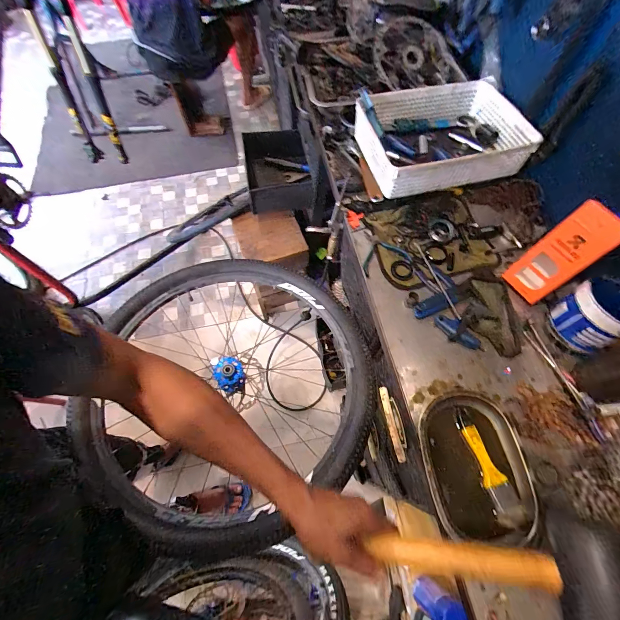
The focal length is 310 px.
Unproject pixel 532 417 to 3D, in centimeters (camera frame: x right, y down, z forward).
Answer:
(37.1, 17.9, 52.0)

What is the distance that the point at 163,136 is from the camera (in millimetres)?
2014

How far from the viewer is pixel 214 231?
67.67 inches

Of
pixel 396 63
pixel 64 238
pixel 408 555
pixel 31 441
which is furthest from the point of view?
pixel 64 238

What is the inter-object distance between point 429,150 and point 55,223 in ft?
6.240

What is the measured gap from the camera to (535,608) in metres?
0.410

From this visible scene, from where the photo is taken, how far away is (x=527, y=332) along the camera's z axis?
1.849ft

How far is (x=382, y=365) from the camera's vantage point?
717mm

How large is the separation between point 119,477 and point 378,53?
1.088 m

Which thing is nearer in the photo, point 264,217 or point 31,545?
point 31,545

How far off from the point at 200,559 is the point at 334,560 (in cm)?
34.9

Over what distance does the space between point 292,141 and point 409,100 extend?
570 millimetres

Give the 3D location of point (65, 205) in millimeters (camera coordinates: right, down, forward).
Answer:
(-1372, -587, 1744)

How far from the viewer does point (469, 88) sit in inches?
28.70

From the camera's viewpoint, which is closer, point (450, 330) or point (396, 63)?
point (450, 330)

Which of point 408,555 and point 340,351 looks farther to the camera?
point 340,351

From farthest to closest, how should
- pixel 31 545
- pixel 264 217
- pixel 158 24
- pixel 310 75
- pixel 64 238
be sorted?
pixel 64 238, pixel 158 24, pixel 264 217, pixel 310 75, pixel 31 545

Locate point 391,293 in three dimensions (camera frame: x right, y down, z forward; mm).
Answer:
(161, -32, 619)

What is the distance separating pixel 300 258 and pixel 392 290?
0.667m

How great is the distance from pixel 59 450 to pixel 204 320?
3.075 ft

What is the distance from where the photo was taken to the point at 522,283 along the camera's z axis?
0.589 metres

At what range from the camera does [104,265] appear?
5.241 feet

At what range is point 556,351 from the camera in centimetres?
54.6
